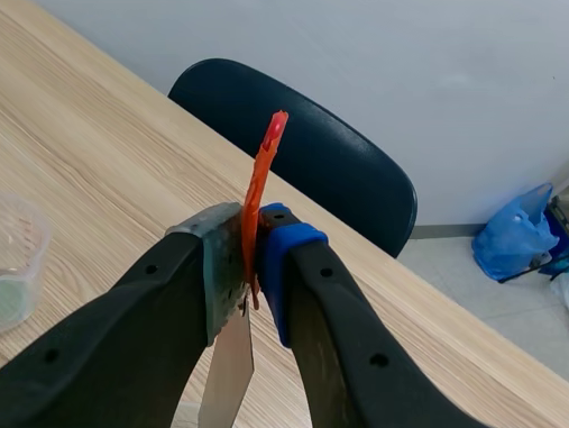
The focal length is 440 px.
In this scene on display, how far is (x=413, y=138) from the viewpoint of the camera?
136.9 cm

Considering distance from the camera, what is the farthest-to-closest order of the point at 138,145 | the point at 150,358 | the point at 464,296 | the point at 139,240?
the point at 464,296
the point at 138,145
the point at 139,240
the point at 150,358

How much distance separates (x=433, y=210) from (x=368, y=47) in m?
0.835

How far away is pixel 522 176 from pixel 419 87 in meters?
0.776

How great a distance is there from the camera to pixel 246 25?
94.7 centimetres

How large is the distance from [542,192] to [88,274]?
6.048 ft

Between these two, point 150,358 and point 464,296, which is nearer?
point 150,358

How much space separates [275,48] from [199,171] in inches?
21.01

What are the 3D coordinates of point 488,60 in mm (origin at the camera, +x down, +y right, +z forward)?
(-435, 577, 1217)

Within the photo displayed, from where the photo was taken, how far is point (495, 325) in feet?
5.333

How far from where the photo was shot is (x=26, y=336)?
36.9cm

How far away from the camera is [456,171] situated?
5.130ft

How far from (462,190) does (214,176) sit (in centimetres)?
131.9

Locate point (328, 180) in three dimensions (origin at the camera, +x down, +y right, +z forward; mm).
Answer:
(-50, 65, 655)

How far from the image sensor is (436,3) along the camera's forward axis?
103.8 cm

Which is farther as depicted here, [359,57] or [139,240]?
[359,57]

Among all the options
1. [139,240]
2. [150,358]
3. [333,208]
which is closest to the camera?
[150,358]

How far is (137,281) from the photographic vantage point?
8.4 centimetres

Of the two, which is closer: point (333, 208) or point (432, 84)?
point (333, 208)

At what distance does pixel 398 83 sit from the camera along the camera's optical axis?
1.189 metres

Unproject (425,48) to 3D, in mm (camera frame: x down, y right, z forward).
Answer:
(-430, 369, 1130)

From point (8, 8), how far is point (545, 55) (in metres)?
1.351

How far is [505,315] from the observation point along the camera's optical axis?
1.680m
